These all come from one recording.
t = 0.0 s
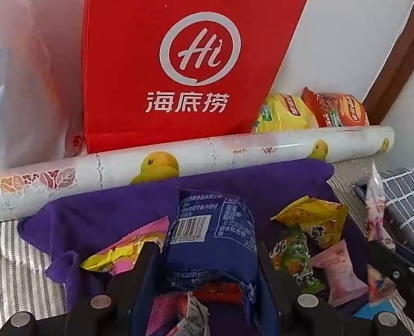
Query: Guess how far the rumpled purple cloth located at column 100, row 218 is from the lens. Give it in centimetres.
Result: About 24.7 centimeters
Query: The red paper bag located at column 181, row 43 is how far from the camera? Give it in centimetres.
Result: About 24.1 centimeters
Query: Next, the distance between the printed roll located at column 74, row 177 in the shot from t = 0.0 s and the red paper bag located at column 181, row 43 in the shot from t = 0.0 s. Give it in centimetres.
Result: About 16.0 centimeters
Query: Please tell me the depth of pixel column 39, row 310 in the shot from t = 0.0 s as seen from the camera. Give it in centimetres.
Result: About 18.5 centimeters
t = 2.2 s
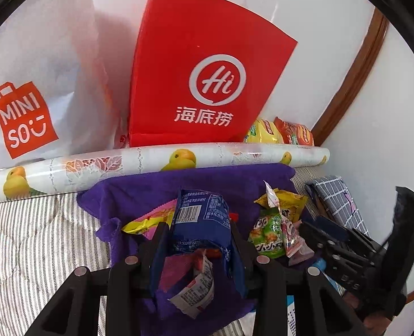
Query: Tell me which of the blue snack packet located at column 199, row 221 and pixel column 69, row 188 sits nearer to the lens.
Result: The blue snack packet located at column 199, row 221
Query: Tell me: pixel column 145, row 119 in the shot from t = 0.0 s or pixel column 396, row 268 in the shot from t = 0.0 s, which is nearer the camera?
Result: Pixel column 396, row 268 in the shot from t = 0.0 s
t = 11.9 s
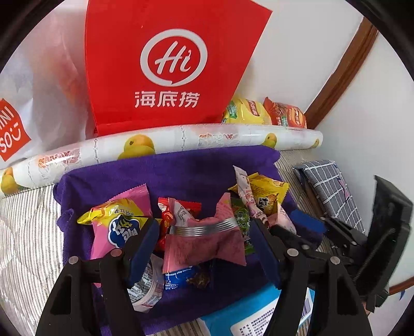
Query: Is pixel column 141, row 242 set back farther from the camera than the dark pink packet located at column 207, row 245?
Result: No
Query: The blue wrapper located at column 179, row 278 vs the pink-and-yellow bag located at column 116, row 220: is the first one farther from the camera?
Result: Yes
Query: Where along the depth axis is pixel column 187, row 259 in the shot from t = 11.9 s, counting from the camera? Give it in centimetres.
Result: About 14.2 centimeters
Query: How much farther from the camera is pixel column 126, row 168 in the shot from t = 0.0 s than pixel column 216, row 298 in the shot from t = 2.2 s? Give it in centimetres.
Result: 9.3 centimeters
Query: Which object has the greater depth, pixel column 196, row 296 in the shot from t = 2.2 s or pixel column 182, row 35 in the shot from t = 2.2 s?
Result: Pixel column 182, row 35 in the shot from t = 2.2 s
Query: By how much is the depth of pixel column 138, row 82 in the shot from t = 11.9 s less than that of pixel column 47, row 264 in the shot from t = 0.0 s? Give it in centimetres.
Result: 5.2 centimeters
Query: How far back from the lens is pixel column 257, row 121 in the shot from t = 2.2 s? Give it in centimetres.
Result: About 41.0 centimeters
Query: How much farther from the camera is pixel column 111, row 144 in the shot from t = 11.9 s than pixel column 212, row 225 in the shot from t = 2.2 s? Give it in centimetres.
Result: 7.4 centimeters
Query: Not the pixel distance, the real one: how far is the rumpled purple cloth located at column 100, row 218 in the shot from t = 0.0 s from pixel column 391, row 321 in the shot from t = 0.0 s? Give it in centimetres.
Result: About 24.6 centimeters
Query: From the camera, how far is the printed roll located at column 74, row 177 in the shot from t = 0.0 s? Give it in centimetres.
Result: About 23.3 centimeters
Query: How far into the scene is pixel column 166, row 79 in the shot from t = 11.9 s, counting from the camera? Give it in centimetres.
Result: About 17.6 centimeters
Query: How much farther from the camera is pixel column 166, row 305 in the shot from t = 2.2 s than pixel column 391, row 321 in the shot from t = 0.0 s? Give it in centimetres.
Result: 8.6 centimeters
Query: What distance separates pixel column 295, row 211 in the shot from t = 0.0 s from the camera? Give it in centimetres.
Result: About 31.1 centimeters
